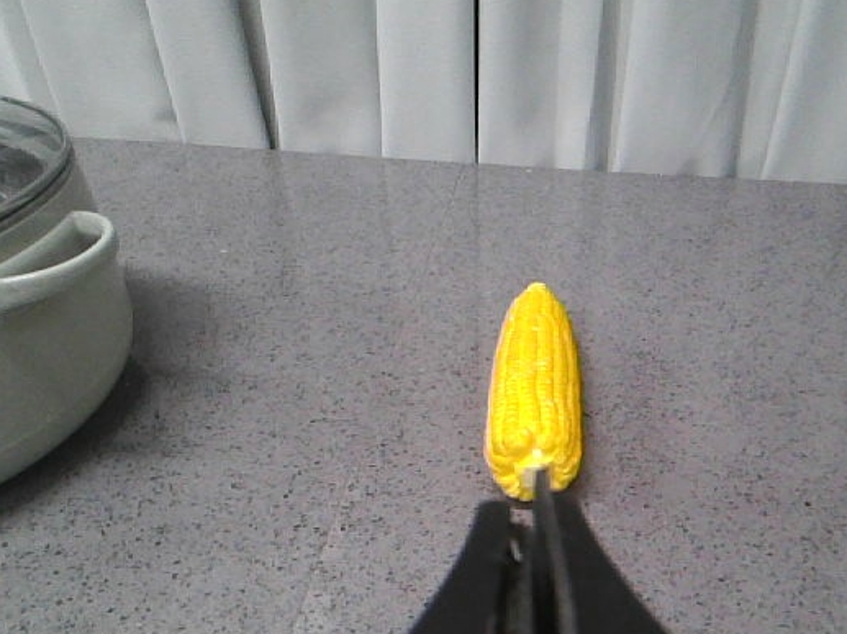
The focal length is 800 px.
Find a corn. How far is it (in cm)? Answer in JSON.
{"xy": [536, 380], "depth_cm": 41.3}
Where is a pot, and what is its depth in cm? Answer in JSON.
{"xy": [63, 303], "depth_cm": 38.1}
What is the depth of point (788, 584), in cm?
37.3
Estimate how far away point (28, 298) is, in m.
0.346
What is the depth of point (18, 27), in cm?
72.5
